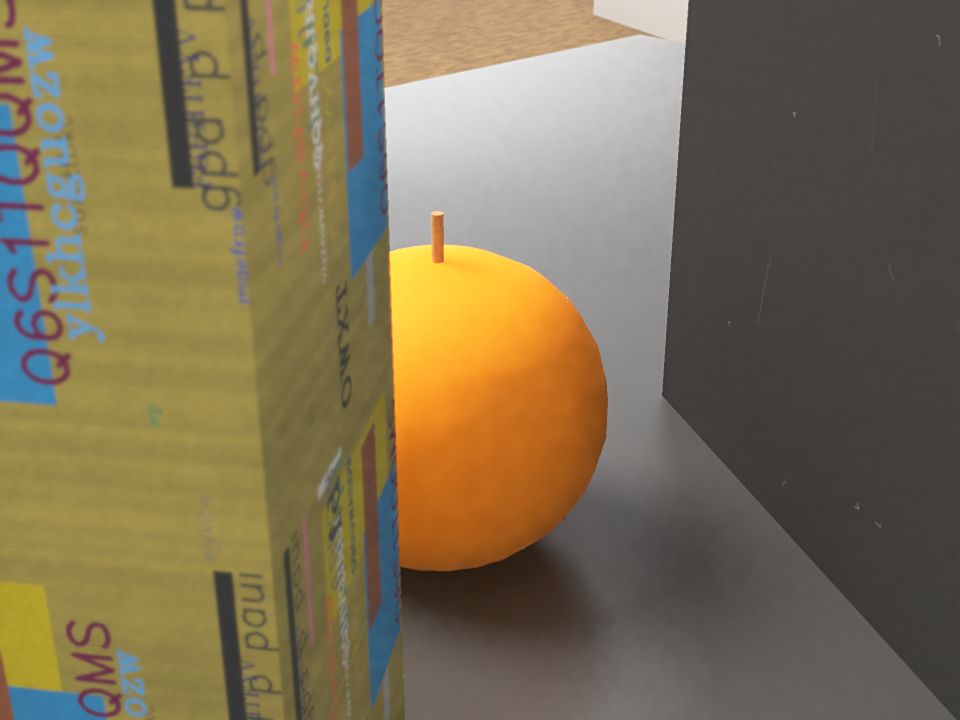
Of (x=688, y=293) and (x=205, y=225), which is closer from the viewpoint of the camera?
(x=205, y=225)

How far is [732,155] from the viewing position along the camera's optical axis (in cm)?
29.5

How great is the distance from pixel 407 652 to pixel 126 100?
0.161m

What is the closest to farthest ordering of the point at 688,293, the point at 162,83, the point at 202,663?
the point at 162,83 < the point at 202,663 < the point at 688,293

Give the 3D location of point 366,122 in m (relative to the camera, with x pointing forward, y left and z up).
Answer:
(0.162, 0.014, 0.030)

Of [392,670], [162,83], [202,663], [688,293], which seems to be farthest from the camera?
[688,293]

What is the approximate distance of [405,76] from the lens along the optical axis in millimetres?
4383

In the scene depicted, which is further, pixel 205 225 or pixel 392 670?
pixel 392 670

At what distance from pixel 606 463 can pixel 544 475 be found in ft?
0.234

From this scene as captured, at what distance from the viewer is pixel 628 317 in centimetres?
40.1

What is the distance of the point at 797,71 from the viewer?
0.263 m

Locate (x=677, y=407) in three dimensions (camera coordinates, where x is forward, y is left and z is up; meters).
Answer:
(0.343, -0.052, -0.013)

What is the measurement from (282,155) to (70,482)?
0.132 feet

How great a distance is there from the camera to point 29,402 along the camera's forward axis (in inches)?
5.13

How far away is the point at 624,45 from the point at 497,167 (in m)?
0.253

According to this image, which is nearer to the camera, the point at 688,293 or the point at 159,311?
the point at 159,311

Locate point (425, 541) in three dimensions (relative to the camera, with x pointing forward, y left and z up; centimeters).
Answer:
(25.2, 1.1, -3.5)

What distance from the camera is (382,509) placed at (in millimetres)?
187

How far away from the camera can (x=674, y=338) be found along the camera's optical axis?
0.340m

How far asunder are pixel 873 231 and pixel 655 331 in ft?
0.493

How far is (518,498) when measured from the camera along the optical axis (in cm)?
25.0

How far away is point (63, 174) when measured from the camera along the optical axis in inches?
4.68

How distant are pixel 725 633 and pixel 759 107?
4.39 inches
